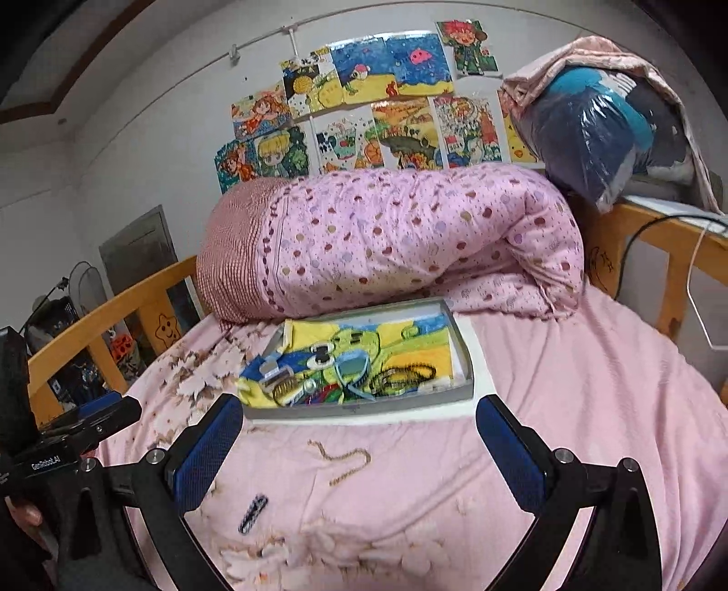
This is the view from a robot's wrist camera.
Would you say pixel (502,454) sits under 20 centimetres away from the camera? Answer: yes
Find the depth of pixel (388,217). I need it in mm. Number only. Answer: 519
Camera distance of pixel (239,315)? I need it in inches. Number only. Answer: 27.6
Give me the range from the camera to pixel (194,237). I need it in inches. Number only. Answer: 53.1
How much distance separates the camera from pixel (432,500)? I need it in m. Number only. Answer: 0.232
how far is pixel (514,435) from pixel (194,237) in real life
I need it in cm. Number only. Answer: 168.2
